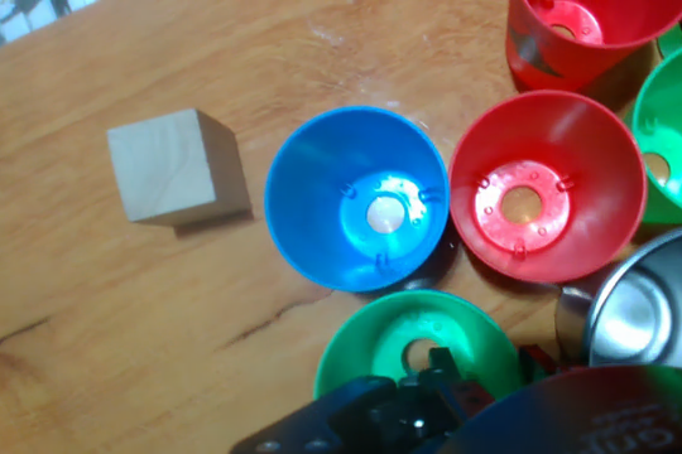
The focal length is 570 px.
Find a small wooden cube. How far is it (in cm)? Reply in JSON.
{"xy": [174, 150], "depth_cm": 28.1}
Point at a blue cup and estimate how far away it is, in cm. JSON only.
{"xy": [356, 184], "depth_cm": 32.3}
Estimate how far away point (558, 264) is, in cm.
27.1
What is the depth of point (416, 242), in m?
0.316
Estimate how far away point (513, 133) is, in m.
0.275
